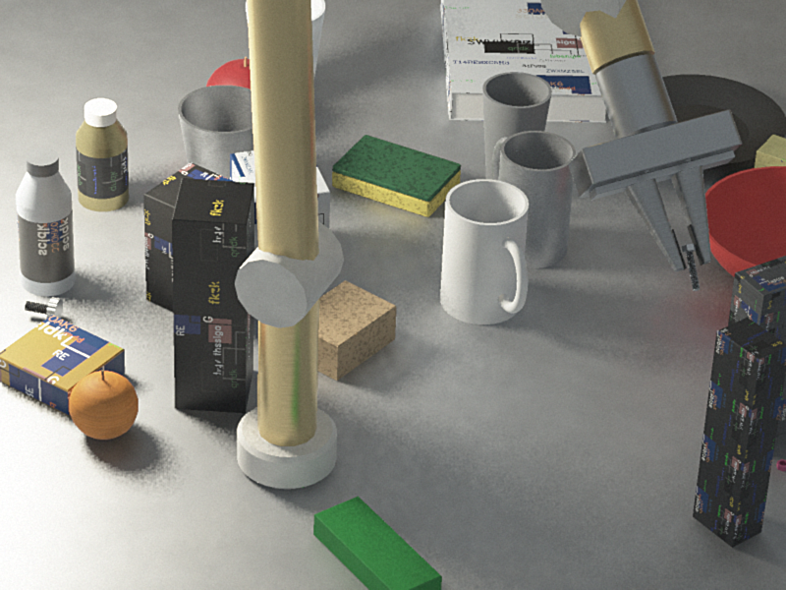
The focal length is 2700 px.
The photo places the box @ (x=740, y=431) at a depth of 219 cm.
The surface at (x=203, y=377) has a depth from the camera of 235 cm.
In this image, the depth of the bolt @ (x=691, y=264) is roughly 204 cm.
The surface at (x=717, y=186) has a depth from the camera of 259 cm.
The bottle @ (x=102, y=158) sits 259 cm from the camera.
